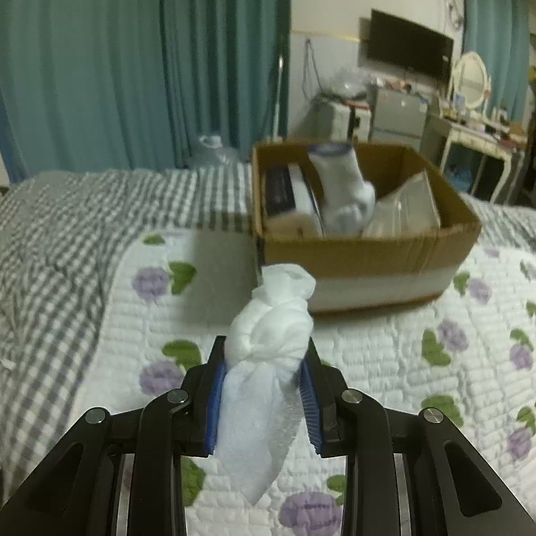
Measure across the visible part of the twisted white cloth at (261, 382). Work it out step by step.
True size: about 2.6 cm
Endpoints: (224, 378), (296, 387)
Size in the image = sqrt((296 - 224)^2 + (387 - 378)^2) = 73 px
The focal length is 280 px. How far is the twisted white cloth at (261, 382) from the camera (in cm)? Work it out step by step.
Depth = focal length * true size / size in the image = 280 * 2.6 / 73 = 10.0 cm
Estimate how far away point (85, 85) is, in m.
0.782
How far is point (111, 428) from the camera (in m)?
0.062
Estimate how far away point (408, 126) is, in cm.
143.5
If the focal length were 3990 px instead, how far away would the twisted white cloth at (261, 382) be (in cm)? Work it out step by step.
Depth = focal length * true size / size in the image = 3990 * 2.6 / 73 = 142.1 cm
